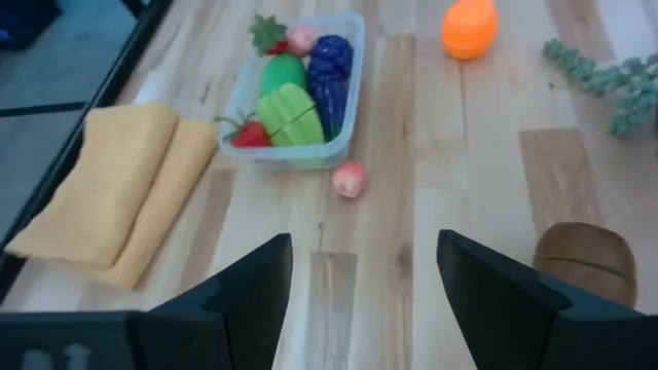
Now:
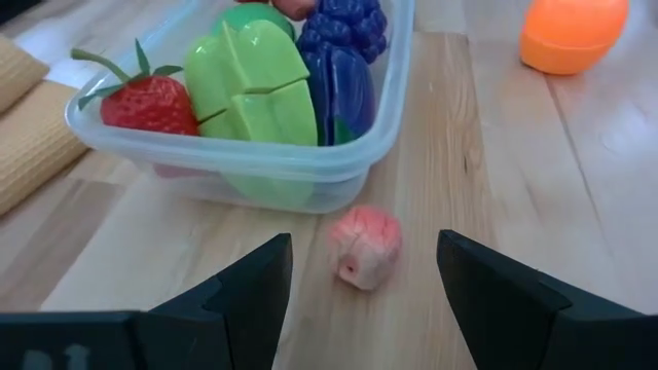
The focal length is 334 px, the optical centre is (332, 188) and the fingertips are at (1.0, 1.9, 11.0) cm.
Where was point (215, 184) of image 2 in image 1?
[281, 163]
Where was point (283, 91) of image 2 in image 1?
[303, 117]
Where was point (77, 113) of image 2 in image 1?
[223, 145]
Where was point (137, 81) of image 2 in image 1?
[244, 128]
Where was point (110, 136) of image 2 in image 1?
[237, 152]
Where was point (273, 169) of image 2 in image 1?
[306, 155]
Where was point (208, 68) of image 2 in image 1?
[269, 113]
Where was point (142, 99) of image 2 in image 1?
[247, 135]
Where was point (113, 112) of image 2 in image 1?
[237, 143]
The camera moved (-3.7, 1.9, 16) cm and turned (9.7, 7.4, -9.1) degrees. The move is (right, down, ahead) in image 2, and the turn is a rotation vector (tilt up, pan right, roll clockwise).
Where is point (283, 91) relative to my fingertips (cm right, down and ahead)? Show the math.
Match in image 1: (303, 117)
Lens distortion: small
Corrected for the turn = (303, 117) rotated by (-9.7, -7.4, 9.1) degrees = (267, 167)
Shift in y = 167 - 91 = 76 px
Pixels from centre = 167 - 188 = -21 px
Depth = (focal length * move down - pixels from centre * move ahead) / shift = (334 * 1.9 - (-21) * 16) / 76 = (634.6 - (-336)) / 76 = 970.6 / 76 = 12.8 cm
Right of the camera = (x - centre x) * depth / focal length = (283 - 332) * 12.8 / 334 = -1.9 cm
Down from the camera = (y - centre y) * depth / focal length = (91 - 188) * 12.8 / 334 = -3.7 cm
From the fingertips = (right, down, depth) - fingertips = (-1.9, -3.7, 12.8) - (1.0, 1.9, 11.0) = (-2.9, -5.6, 1.8) cm
If I closed now, would that point be between the fingertips? no
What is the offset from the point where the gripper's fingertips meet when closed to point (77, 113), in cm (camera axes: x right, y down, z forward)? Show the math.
Match in image 1: (223, 145)
Lens distortion: small
Corrected for the turn = (223, 145) rotated by (-9.7, -7.4, 9.1) degrees = (179, 180)
Shift in x = 179 - 77 = 102 px
Pixels from centre = 179 - 332 = -153 px
Depth = (focal length * move right - pixels from centre * move ahead) / shift = (334 * (-3.7) - (-153) * 16) / 102 = (-1235.8 - (-2448)) / 102 = 1212.2 / 102 = 11.9 cm
Right of the camera = (x - centre x) * depth / focal length = (77 - 332) * 11.9 / 334 = -9.1 cm
Down from the camera = (y - centre y) * depth / focal length = (113 - 188) * 11.9 / 334 = -2.7 cm
From the fingertips = (right, down, depth) - fingertips = (-9.1, -2.7, 11.9) - (1.0, 1.9, 11.0) = (-10.1, -4.6, 0.9) cm
If I closed now, would that point be between the fingertips? no
